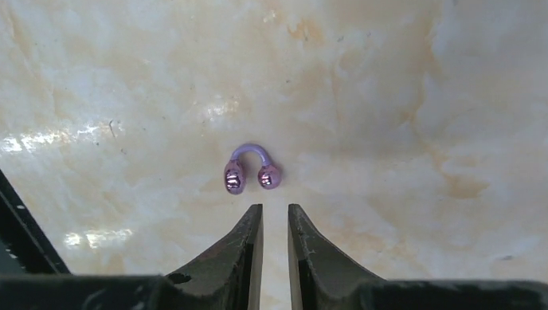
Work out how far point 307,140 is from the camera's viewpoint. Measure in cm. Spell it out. eighteen centimetres
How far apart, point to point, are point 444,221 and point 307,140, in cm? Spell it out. nine centimetres
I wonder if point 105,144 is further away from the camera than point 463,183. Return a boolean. true
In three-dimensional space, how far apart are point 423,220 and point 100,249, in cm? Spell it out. twenty-two centimetres
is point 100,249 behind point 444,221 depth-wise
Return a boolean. true
